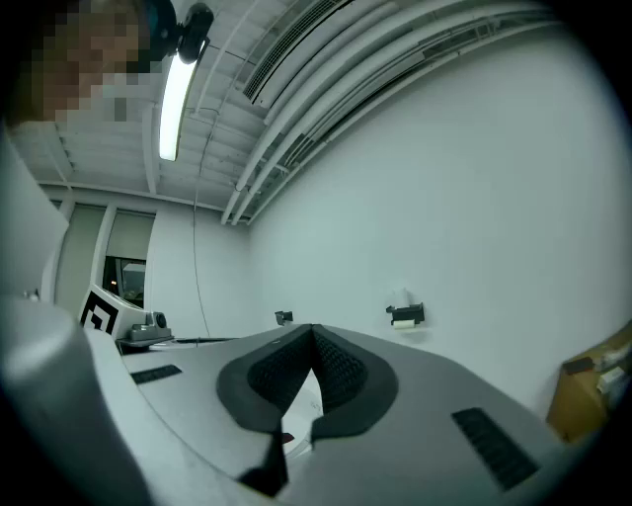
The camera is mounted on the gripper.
camera depth of the spot at <407, 228>: 782 mm.
the spot at <321, 255> depth estimate: 1265 mm.
sensor-to-spot at <303, 272> distance: 1416 mm.
depth separation the spot at <396, 223> to the spot at <282, 317>: 595 mm.
distance from camera to the spot at <373, 256>: 920 mm.
camera range to the spot at <345, 299>: 1034 mm.
